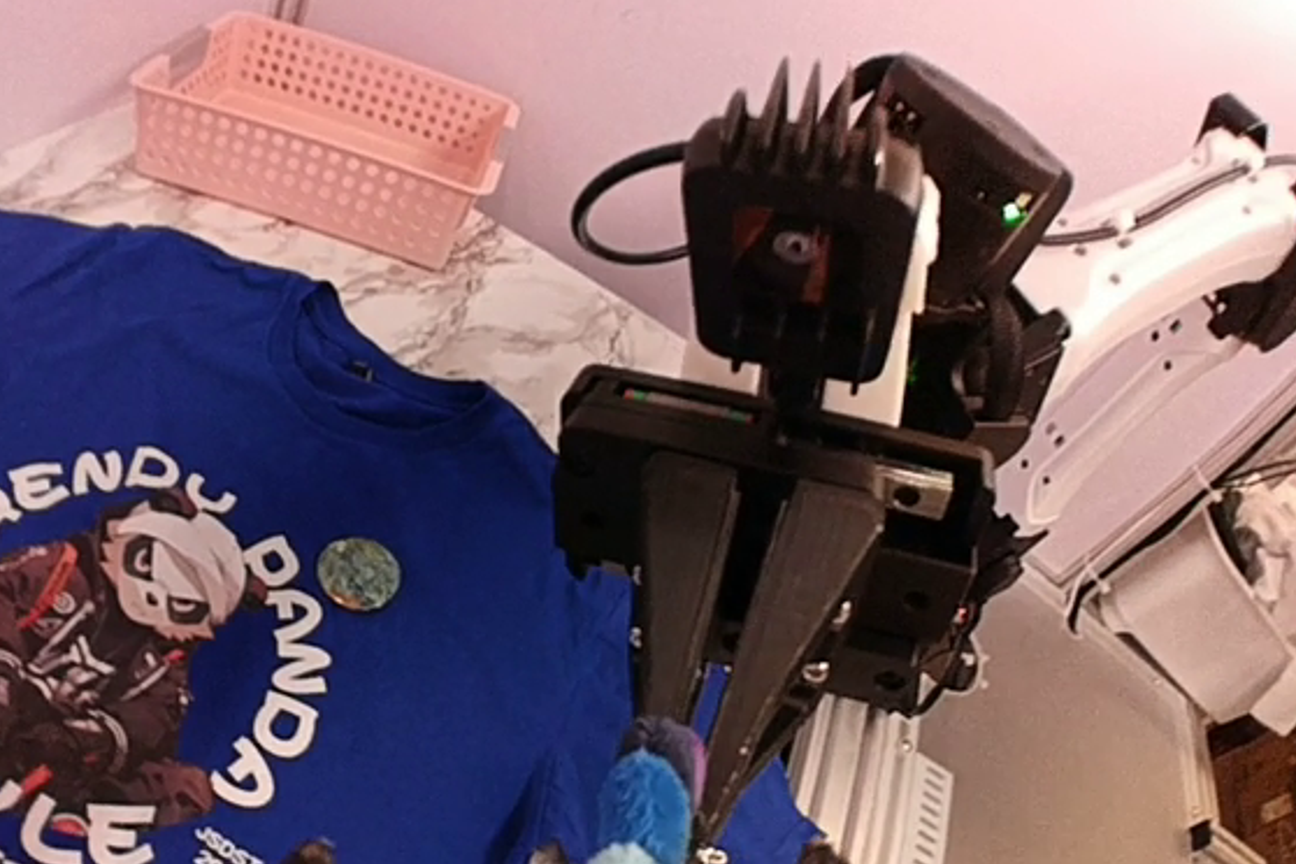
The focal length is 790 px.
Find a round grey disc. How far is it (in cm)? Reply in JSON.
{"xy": [361, 572], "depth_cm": 40.1}
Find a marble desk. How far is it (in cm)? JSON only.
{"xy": [526, 321], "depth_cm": 60.8}
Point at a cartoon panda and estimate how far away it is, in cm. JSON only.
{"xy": [84, 632], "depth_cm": 32.1}
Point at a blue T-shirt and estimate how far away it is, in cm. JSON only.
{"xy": [430, 681], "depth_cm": 38.0}
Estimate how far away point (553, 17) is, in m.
0.633
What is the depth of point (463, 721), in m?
0.373
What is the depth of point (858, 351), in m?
0.127
